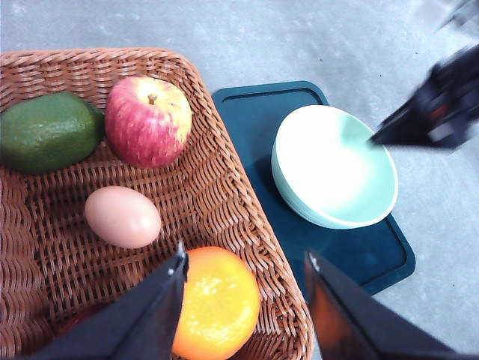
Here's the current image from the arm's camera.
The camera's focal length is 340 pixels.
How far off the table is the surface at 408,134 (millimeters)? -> 100 millimeters
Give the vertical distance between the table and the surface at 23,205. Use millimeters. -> 16 millimeters
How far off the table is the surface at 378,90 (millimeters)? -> 0 millimeters
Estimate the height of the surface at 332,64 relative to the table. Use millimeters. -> 0 millimeters
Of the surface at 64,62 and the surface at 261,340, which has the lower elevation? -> The surface at 261,340
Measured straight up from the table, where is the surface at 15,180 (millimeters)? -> 19 millimeters
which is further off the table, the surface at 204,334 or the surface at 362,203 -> The surface at 204,334
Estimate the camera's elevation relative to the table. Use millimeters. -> 303 millimeters
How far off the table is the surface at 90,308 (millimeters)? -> 15 millimeters
